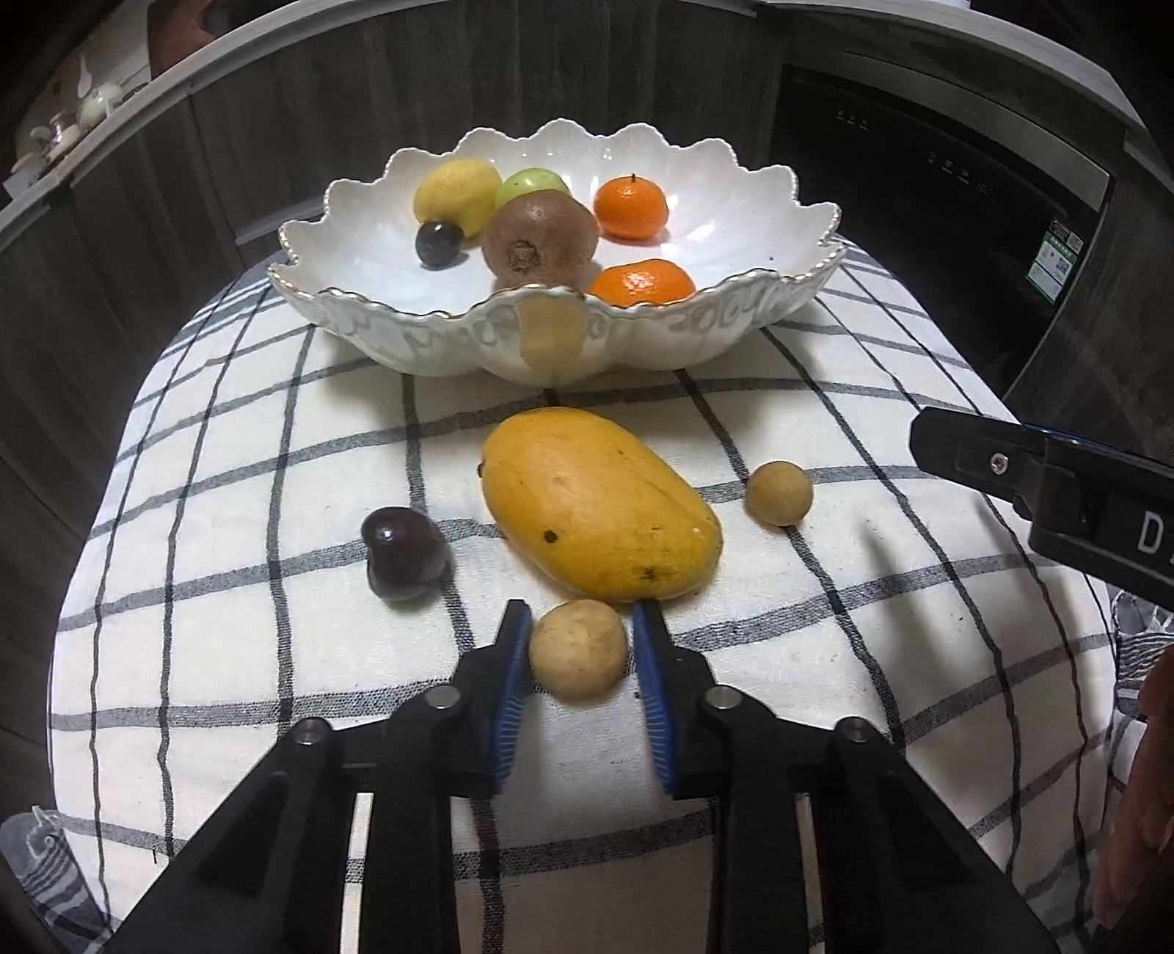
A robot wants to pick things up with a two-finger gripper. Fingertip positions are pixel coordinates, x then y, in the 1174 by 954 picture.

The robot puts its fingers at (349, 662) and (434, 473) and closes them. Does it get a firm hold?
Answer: No

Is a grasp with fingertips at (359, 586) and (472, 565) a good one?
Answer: Yes

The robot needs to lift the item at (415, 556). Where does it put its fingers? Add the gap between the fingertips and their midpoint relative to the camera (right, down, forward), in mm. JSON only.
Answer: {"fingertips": [[402, 641], [415, 498]], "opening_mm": 49, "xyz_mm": [-54, 20, 131]}

